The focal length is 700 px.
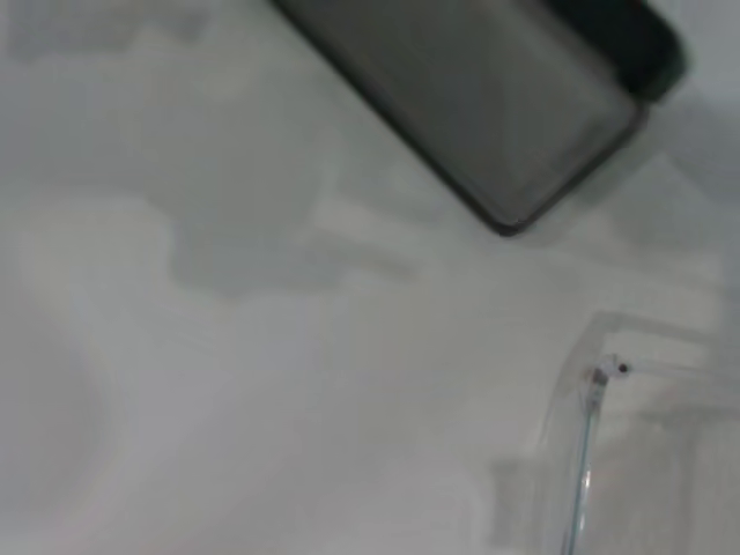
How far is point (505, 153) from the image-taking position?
261mm

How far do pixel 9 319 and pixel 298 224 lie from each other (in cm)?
12.4

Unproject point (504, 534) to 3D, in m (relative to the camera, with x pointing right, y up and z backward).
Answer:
(0.044, -0.088, -0.244)

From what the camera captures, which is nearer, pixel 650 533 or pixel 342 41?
pixel 650 533

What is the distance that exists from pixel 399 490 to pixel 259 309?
3.37 inches

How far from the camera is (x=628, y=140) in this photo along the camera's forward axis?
0.261 meters

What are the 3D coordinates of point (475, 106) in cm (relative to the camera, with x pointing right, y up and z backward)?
(3.7, 6.5, -26.6)

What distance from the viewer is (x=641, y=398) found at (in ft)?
0.806

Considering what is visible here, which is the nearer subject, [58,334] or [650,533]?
[650,533]

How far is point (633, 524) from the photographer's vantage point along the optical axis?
0.783 ft

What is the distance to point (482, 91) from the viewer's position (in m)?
0.266

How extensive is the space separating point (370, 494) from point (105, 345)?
119mm

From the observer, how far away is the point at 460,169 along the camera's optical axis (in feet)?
0.868

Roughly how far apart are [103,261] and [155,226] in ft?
0.084

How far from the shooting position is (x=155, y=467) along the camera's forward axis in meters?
0.265

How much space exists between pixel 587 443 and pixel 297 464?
4.09 inches

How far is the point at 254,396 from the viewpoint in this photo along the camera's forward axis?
0.265m

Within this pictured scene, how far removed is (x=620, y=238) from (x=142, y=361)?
0.186 metres

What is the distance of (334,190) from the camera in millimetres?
274

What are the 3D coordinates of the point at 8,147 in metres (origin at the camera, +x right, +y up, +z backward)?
(-0.156, 0.056, -0.298)
